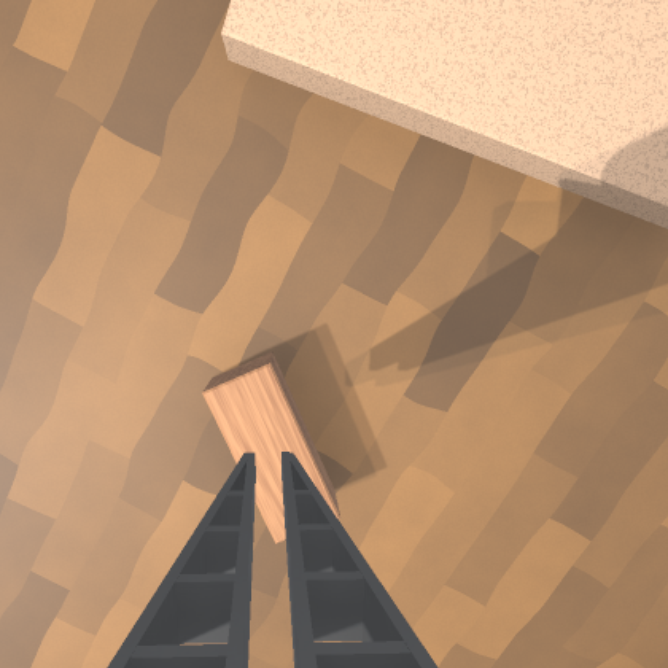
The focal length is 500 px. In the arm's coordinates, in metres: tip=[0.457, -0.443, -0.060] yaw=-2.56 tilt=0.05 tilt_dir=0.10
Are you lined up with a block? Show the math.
Block: at (267, 431)
Going straight down, the gripper lands at: (271, 436)
Error right in the picture: about -0.002 m
Error up in the picture: about 0.001 m
Picture right, in the arm's axes = (cos(yaw), sin(yaw)) = (cos(-2.56), sin(-2.56)) = (-0.836, -0.549)
Picture up, in the arm's axes = (-sin(yaw), cos(yaw)) = (0.549, -0.836)
Move = error right * picture right + error up * picture up = -0.002 * (-0.836, -0.549) + 0.001 * (0.549, -0.836) = (0.002, 0.000) m
Goal = tip + move = (0.457, -0.443) + (0.002, 0.000) = (0.459, -0.443) m
Length of the move = sqrt(0.002^2 + 0.000^2) = 0.002 m
Lined up (within 0.02 m)? 0.002 < 0.02, so yes
